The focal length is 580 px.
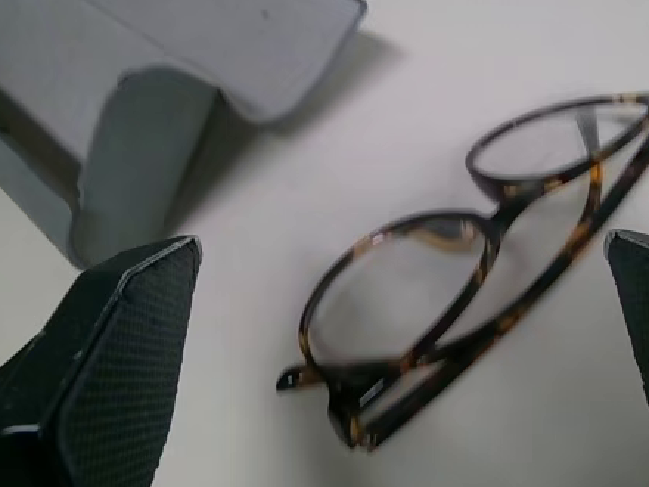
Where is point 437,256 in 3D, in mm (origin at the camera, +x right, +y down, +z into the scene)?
(32, 3, 162)

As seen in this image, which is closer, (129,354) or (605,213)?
(129,354)

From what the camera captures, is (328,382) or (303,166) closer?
(328,382)

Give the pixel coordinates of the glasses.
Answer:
(471,264)

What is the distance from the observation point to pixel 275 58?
205mm

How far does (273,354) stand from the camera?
15.2cm

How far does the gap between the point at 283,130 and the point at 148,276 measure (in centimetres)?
12.6

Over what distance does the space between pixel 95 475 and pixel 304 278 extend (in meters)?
0.104

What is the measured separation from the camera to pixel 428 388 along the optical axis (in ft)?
0.462

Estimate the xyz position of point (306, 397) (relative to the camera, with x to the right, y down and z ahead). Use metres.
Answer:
(-0.004, 0.038, 0.144)

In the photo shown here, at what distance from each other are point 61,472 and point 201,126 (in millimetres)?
132

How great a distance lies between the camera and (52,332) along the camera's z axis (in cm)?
6.6

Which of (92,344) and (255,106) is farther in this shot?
(255,106)

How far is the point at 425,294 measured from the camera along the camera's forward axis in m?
0.156

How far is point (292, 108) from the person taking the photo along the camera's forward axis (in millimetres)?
192

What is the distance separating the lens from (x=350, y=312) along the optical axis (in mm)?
157

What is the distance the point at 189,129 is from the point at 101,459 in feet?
0.400

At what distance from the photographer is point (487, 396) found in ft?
0.453
